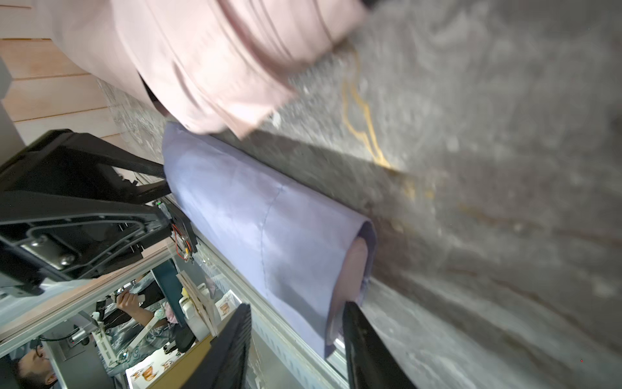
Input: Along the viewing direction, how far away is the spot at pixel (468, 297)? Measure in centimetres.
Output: The depth is 7.7 centimetres.
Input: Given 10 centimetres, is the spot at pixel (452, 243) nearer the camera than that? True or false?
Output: True
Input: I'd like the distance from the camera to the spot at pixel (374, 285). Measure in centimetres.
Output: It's 10.8 centimetres away.
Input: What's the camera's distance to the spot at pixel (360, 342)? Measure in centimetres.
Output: Maybe 7.1 centimetres.
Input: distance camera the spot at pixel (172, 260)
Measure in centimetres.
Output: Its depth is about 70.9 centimetres.
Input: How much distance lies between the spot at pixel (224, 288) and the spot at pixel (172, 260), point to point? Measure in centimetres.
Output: That's roughly 48.4 centimetres.
